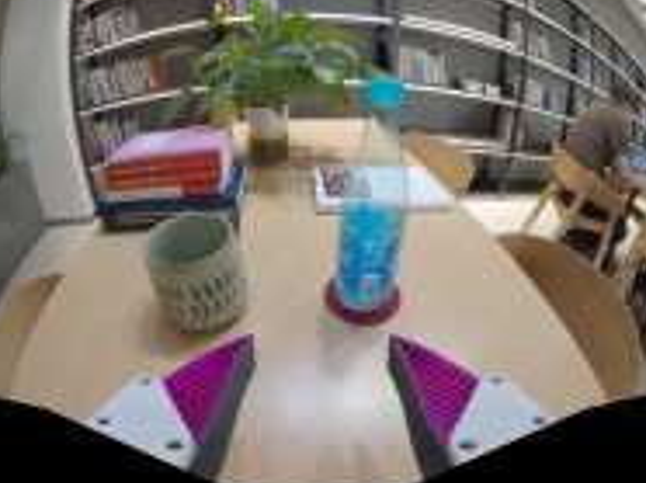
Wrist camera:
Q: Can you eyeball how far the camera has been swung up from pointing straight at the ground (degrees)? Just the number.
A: 54
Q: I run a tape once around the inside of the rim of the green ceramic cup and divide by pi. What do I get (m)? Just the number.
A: 0.089
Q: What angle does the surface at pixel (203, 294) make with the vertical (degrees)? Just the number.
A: 1
